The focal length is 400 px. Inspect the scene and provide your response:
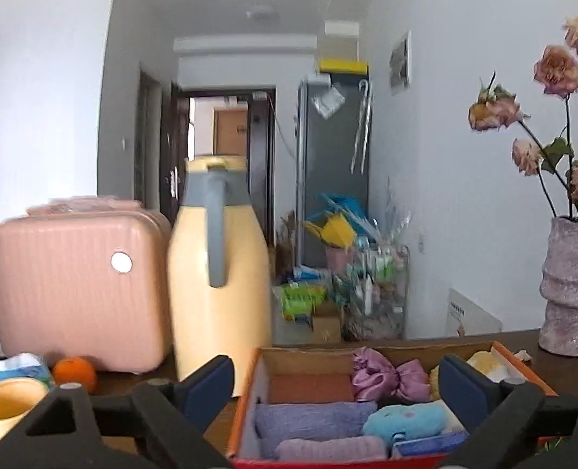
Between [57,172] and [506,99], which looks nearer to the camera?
[506,99]

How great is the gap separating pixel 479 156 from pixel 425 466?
1.300m

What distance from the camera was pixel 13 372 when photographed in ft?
1.277

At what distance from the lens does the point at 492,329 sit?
1.189 m

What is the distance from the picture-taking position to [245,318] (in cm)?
48.6

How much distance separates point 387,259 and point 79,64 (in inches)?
95.80

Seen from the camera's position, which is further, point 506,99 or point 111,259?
point 111,259

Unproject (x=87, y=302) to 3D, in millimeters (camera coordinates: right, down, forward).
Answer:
(-283, 89, 505)

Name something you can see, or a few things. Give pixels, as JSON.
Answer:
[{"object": "yellow mug", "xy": [7, 410]}]

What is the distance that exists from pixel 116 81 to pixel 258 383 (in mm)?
2929

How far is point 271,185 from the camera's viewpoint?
4.667 meters

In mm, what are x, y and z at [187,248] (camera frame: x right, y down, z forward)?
(-122, 16, 475)

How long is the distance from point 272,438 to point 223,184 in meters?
0.273

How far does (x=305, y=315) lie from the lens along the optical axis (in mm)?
2717

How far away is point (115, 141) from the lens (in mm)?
2818

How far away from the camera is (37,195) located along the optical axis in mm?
2474

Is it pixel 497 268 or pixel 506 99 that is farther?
pixel 497 268

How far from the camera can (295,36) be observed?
4127 mm
